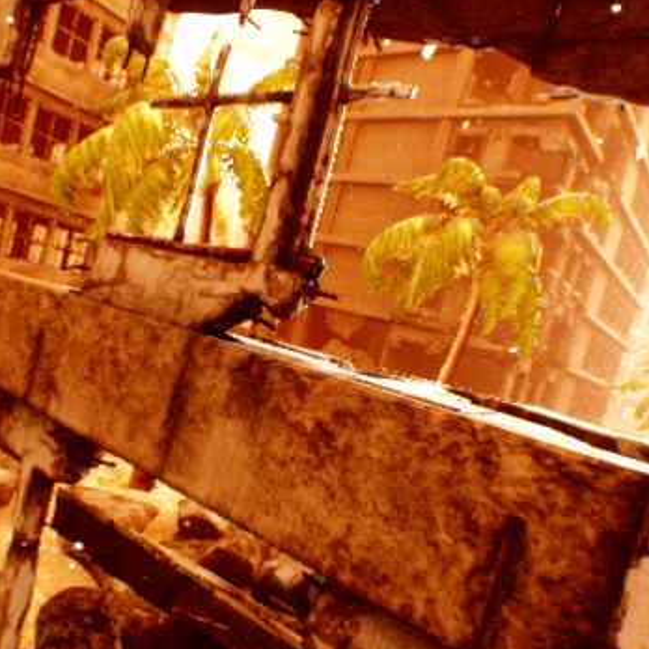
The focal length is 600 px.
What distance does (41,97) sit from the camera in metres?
16.9

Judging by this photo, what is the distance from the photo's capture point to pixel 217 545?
8.43m

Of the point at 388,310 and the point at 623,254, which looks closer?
the point at 388,310

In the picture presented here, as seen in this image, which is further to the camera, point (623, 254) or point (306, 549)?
point (623, 254)

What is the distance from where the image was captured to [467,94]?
1099 inches

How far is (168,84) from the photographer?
15.4 meters

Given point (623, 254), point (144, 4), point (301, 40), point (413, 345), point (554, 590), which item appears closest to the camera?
point (554, 590)

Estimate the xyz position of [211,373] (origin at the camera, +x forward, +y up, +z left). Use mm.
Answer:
(2498, -217, 490)

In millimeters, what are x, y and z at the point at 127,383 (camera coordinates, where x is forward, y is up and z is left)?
(2792, -290, 961)

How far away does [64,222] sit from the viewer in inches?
714

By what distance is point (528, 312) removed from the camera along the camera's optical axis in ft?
60.6

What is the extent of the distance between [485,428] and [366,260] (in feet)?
58.5

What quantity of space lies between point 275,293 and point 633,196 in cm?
4012

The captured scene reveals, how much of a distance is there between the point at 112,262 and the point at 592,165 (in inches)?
1183

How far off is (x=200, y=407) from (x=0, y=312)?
6.20 ft

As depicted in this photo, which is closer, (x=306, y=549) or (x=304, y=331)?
(x=306, y=549)

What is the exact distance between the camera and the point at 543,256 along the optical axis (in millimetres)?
34969

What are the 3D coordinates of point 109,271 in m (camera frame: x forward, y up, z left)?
(3.16, 0.28, 1.18)

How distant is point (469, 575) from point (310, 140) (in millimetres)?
1790

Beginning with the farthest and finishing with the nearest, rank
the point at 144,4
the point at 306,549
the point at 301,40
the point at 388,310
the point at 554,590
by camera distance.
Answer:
the point at 301,40 → the point at 388,310 → the point at 144,4 → the point at 306,549 → the point at 554,590

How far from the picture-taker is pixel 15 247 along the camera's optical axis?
21.7 metres

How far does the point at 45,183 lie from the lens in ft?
56.6

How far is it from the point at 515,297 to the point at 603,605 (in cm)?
1483
